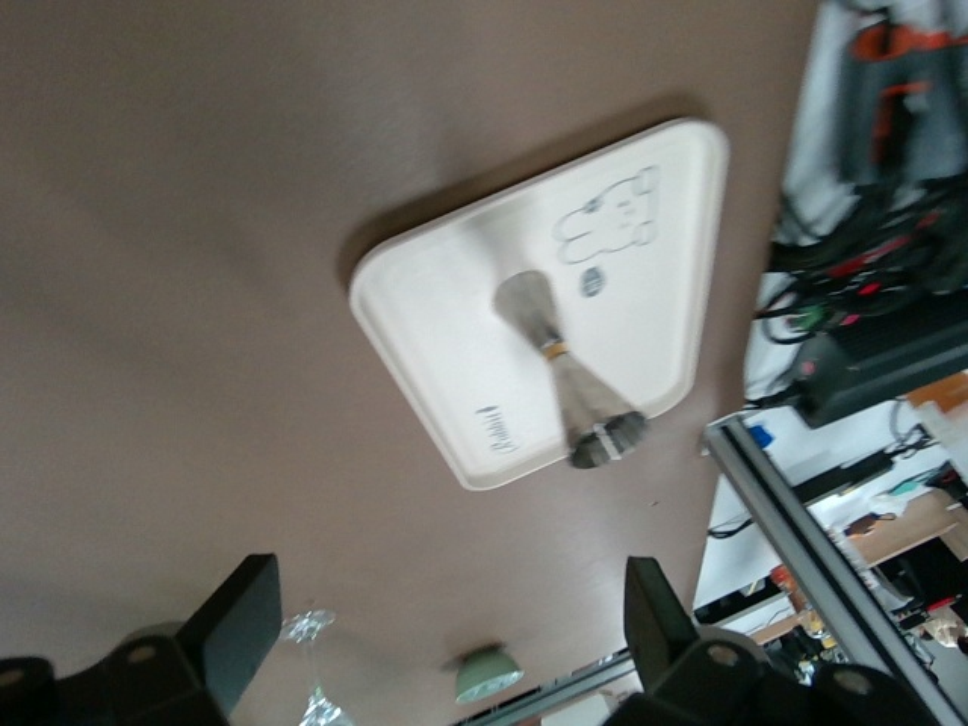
fingertips to the steel cone-shaped jigger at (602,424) - 14.7 centimeters
